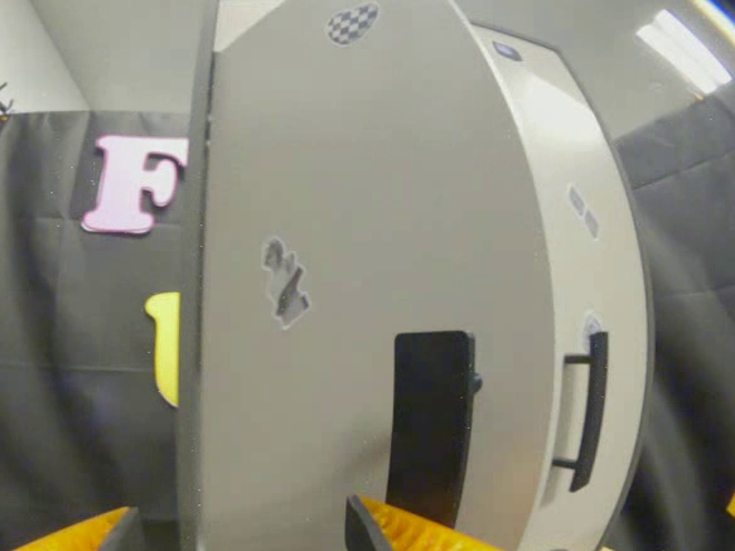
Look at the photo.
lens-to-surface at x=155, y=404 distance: 76.9 centimeters
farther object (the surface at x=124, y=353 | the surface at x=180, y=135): the surface at x=180, y=135
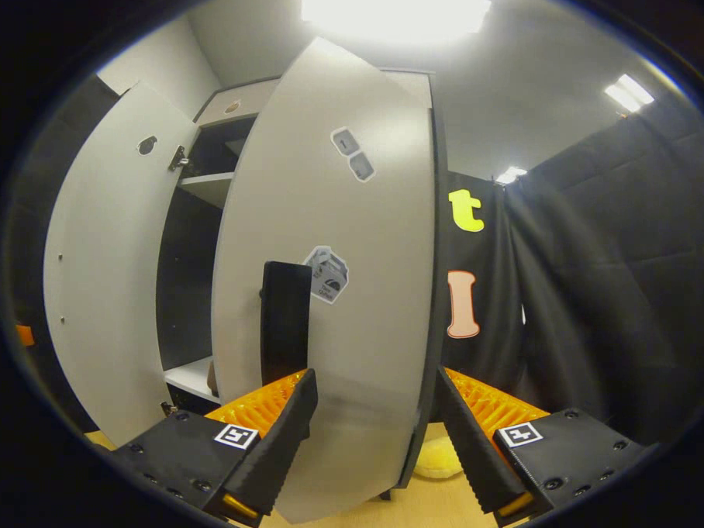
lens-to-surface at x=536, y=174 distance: 90.5 centimeters
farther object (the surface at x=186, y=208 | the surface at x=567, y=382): the surface at x=567, y=382
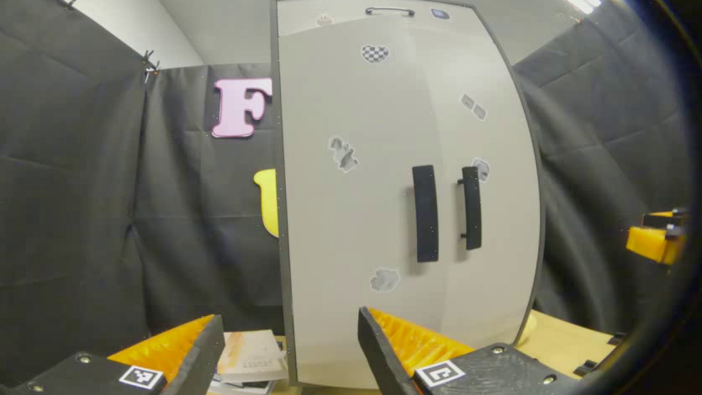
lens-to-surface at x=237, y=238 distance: 75.9 centimeters
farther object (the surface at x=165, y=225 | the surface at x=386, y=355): the surface at x=165, y=225
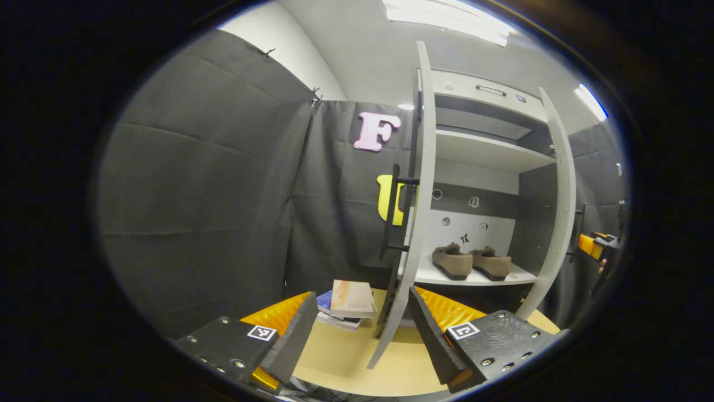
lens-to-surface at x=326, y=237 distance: 108.4 centimeters
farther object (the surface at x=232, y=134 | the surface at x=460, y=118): the surface at x=232, y=134
